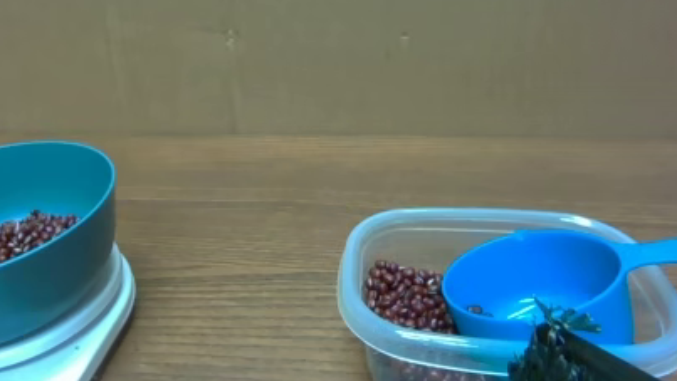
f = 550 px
Depth estimate for pixel <15, 193>, please. Use a full sentence. Answer: Relative to the camera, pixel <15, 193> sits at a depth of 38.2 cm.
Next, the distance between pixel <175, 103> and pixel <286, 39>. Tell me briefly. Answer: The Euclidean distance from pixel <175, 103> to pixel <286, 39> measures 15.7 cm.
Tell me the distance between the camera and pixel <286, 39>. Tell me briefly. Answer: The depth of pixel <286, 39> is 58.6 cm.
what is distance of pixel <612, 279> to the camera
Tell me briefly. Answer: Pixel <612, 279> appears at a camera distance of 28.9 cm.
Pixel <175, 103> or pixel <143, 279>: which one is farther away from the camera? Use a full sentence. Answer: As for pixel <175, 103> and pixel <143, 279>, the farther away is pixel <175, 103>.
Is pixel <163, 368> nearer to the point the photo was taken from than pixel <410, 346>? Answer: nope
